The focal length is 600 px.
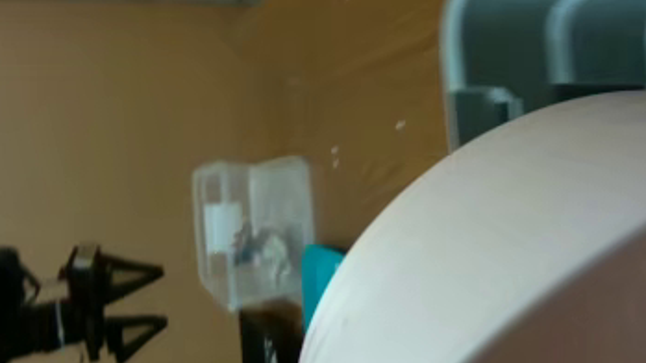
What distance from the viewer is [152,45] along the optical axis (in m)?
1.044

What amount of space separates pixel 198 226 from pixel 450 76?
2.456ft

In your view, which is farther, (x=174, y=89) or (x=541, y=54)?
(x=174, y=89)

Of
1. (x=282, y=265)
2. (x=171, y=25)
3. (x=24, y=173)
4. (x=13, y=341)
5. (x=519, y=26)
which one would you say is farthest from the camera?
(x=171, y=25)

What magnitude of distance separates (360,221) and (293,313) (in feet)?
0.902

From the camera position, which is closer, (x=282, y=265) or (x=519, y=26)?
(x=519, y=26)

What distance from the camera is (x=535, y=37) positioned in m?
0.225

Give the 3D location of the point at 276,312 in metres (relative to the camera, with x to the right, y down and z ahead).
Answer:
(-0.069, 0.192, 0.880)

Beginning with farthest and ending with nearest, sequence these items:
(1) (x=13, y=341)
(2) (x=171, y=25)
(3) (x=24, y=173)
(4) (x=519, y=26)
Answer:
(2) (x=171, y=25) > (3) (x=24, y=173) > (1) (x=13, y=341) > (4) (x=519, y=26)

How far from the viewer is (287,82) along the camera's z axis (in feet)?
2.550

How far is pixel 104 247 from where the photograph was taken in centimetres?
102.1

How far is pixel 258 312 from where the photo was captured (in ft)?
3.199

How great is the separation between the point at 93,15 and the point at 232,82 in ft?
0.858

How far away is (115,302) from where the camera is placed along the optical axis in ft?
2.380

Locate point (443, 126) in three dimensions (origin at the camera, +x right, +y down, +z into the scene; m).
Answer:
(0.083, -0.038, 0.420)

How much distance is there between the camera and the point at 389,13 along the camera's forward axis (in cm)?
48.9

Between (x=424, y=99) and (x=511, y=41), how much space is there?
0.731ft

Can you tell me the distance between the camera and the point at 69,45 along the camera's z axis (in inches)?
38.95

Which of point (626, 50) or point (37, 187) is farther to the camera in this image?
point (37, 187)

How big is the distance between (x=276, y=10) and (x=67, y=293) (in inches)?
17.56

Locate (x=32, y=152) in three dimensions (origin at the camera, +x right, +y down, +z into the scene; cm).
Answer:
(-48.4, -4.8, 97.8)

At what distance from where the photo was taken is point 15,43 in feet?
3.142

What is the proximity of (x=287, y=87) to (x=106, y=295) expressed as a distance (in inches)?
13.16
